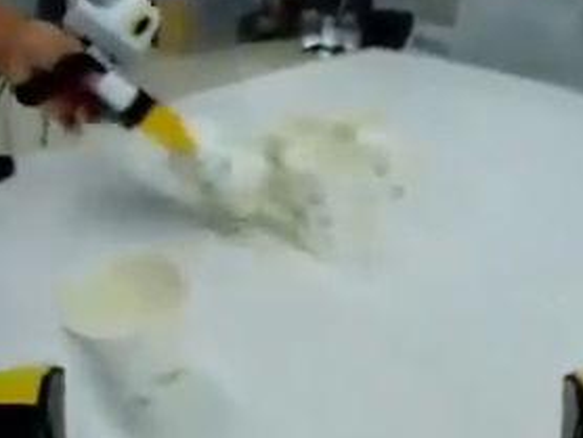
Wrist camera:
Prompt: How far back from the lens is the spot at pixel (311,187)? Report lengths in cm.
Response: Somewhere near 35.2 cm.

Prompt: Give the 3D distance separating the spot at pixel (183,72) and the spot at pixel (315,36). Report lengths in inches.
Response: It's about 70.3 in.

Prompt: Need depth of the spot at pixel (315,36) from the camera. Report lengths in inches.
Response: Approximately 203.4 in.

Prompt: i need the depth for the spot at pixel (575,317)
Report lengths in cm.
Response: 29.5 cm.

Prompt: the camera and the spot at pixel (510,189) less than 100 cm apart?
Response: yep

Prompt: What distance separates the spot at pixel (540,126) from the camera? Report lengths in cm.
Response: The depth is 66.6 cm.

